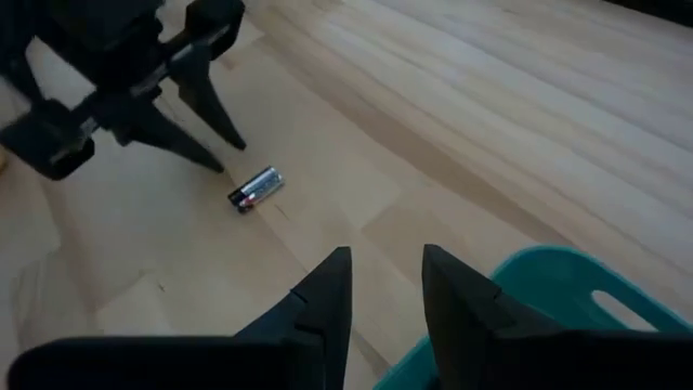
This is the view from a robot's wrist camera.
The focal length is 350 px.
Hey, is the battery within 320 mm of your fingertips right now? yep
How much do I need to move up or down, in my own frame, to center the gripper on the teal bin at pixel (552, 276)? down 44 mm
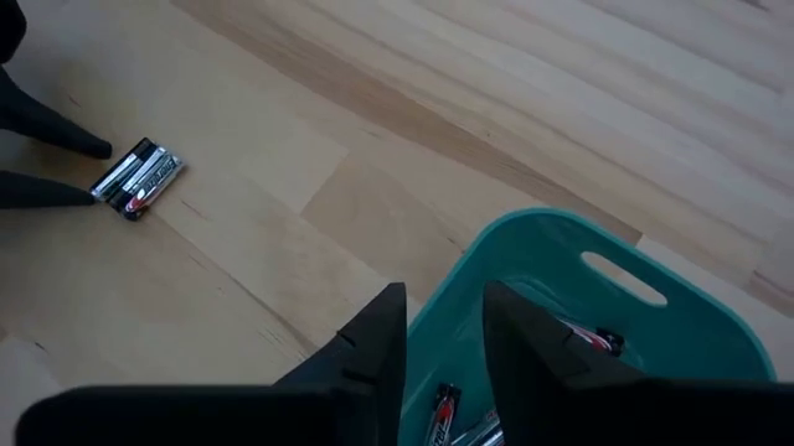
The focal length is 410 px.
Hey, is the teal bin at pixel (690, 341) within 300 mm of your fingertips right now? yep
